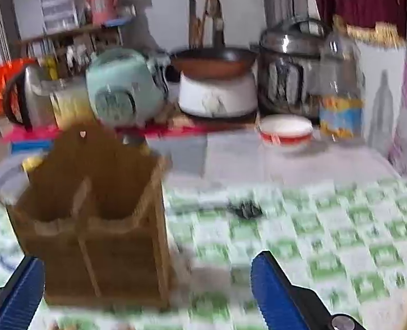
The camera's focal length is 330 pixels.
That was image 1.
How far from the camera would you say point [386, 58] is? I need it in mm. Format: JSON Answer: {"answer_mm": 697}
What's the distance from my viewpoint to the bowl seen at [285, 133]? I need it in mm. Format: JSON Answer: {"answer_mm": 673}
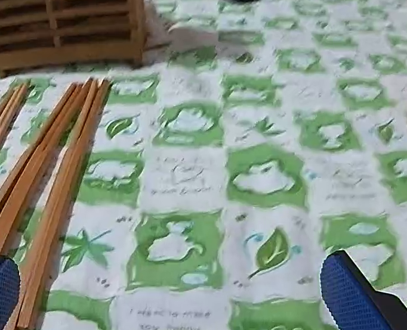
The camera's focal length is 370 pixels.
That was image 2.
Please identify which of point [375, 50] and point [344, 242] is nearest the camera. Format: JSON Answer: {"answer": "point [344, 242]"}
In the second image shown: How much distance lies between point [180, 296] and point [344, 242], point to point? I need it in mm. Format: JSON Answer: {"answer_mm": 83}
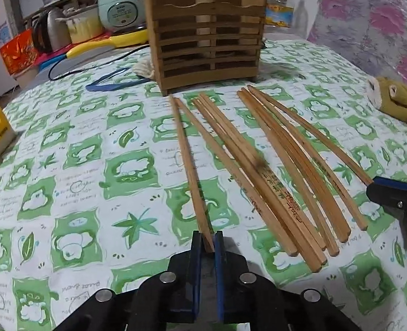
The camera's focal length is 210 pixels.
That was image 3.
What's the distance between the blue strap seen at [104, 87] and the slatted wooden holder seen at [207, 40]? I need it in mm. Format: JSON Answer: {"answer_mm": 160}
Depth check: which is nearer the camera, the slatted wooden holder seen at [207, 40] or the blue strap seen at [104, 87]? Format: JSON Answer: {"answer": "slatted wooden holder"}
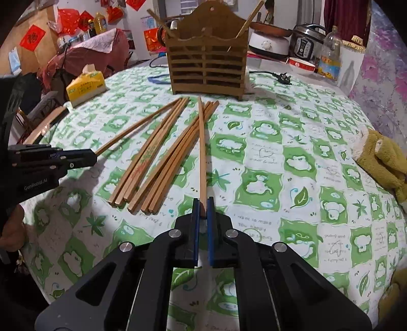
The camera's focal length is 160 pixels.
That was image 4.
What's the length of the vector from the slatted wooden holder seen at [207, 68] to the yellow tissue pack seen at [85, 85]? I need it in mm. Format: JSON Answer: {"answer_mm": 341}
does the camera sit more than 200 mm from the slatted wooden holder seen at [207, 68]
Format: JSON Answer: {"answer": true}
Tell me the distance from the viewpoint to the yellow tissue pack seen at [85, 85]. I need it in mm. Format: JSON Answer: {"answer_mm": 298}
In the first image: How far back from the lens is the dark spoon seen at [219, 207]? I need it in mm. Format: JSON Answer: {"answer_mm": 505}
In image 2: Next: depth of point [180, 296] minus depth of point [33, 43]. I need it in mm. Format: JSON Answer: {"answer_mm": -138}
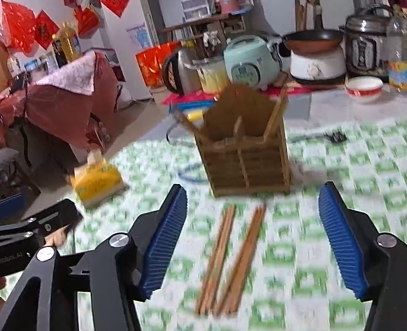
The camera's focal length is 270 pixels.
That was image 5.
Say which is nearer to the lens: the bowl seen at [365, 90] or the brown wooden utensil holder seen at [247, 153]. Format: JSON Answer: {"answer": "brown wooden utensil holder"}
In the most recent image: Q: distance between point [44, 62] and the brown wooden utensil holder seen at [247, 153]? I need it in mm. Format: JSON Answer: {"answer_mm": 1961}
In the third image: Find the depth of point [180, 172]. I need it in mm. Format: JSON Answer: {"answer_mm": 162}
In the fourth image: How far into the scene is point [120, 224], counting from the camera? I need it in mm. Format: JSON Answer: {"answer_mm": 120}
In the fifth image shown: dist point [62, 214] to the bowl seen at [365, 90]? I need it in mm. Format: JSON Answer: {"answer_mm": 779}
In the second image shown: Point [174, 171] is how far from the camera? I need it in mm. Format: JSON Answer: {"answer_mm": 206}
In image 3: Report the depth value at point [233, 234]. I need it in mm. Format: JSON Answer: {"answer_mm": 127}
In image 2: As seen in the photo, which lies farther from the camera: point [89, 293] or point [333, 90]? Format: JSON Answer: {"answer": "point [333, 90]"}
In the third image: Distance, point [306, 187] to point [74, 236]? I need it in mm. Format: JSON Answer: {"answer_mm": 179}
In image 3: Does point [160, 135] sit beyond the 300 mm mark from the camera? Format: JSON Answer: {"answer": false}
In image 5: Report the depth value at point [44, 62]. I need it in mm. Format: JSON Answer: {"answer_mm": 1677}
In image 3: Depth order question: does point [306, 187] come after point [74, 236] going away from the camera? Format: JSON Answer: {"answer": true}
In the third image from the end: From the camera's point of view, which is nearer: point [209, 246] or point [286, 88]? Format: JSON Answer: {"answer": "point [209, 246]"}
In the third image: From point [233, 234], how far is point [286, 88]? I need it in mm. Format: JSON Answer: {"answer_mm": 227}
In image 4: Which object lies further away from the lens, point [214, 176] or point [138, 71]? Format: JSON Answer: {"answer": "point [138, 71]"}
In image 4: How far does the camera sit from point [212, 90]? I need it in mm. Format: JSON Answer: {"answer_mm": 272}
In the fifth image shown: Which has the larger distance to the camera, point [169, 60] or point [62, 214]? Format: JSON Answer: {"answer": "point [169, 60]"}
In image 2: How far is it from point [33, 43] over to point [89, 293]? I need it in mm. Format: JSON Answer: {"answer_mm": 237}
